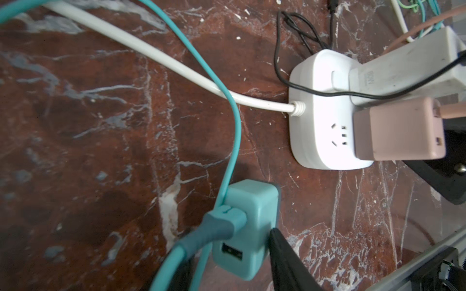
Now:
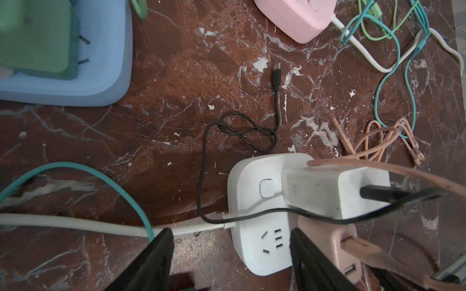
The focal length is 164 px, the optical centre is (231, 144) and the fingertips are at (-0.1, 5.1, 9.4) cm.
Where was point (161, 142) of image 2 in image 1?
[233, 12]
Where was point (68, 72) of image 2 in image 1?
out of view
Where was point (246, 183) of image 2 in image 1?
[320, 68]
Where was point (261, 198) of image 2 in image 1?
[332, 87]
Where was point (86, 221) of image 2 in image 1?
[165, 55]
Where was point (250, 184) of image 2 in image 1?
[323, 71]
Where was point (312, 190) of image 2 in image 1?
[402, 61]
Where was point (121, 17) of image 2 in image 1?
out of view
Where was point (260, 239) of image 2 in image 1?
[330, 128]
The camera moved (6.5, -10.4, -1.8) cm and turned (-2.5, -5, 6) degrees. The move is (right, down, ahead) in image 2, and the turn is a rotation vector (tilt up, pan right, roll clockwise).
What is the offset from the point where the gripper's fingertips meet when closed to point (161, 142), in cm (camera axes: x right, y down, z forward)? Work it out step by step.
In image 1: (233, 12)
Lens distortion: small
With the camera's turn undone = (233, 12) rotated by (2.5, 5, -6) degrees = (233, -1)
Shift in y = -1 - 142 = -143 px
Pixels from centre = -1 - 144 = -145 px
Depth = (focal length × move down - pixels from centre × move ahead) / shift = (164 × (-10.4) - (-145) × (-1.8)) / (-143) = (-1705.6 - 261) / (-143) = -1966.6 / (-143) = 13.8 cm
Right of the camera = (x - centre x) × depth / focal length = (161 - 231) × 13.8 / 164 = -5.9 cm
Down from the camera = (y - centre y) × depth / focal length = (142 - 144) × 13.8 / 164 = -0.2 cm
From the fingertips = (right, down, depth) - fingertips = (-5.9, -0.2, 13.8) - (-0.1, 5.1, 9.4) = (-5.8, -5.3, 4.4) cm
Between the fingers? no
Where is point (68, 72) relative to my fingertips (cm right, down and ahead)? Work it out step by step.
In image 1: out of view, so can't triangulate
Estimated depth ≈ 9.4 cm
Right of the camera ≈ -9.4 cm
Down from the camera ≈ -3.9 cm
From the fingertips = (right, down, depth) - fingertips = (-9.4, -3.9, 9.4) - (-0.1, 5.1, 9.4) = (-9.3, -9.0, 0.0) cm
Between the fingers? no
